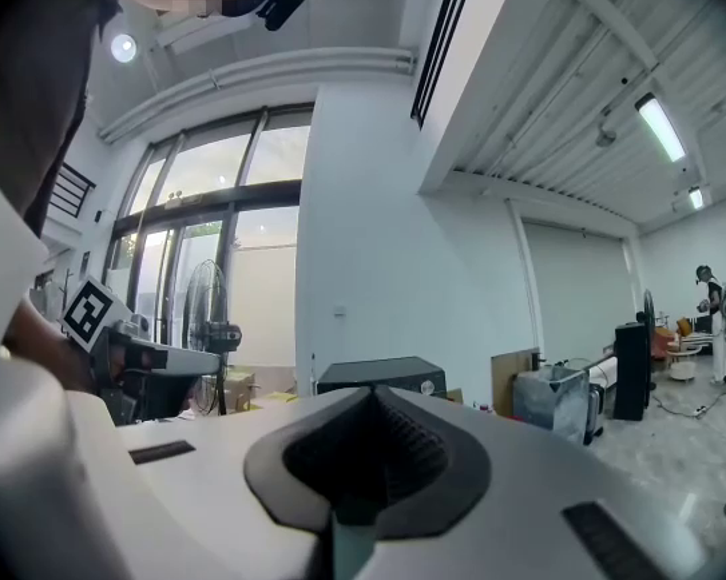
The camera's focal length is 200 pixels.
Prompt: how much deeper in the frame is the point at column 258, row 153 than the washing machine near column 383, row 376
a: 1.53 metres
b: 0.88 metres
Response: a: 1.53 metres

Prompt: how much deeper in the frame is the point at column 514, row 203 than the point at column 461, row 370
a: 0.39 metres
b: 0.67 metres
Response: a: 0.39 metres

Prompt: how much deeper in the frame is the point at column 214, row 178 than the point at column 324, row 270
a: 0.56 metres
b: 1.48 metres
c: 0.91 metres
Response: a: 0.56 metres

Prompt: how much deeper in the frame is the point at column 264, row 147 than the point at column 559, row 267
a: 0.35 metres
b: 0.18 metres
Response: a: 0.35 metres

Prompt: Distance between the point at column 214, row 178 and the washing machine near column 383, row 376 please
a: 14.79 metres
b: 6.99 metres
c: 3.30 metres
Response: c: 3.30 metres

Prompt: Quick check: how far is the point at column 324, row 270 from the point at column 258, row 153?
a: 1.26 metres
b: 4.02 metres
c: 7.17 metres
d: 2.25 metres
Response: d: 2.25 metres

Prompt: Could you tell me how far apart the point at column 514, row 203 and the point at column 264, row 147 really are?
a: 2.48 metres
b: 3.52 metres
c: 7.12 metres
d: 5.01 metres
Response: b: 3.52 metres

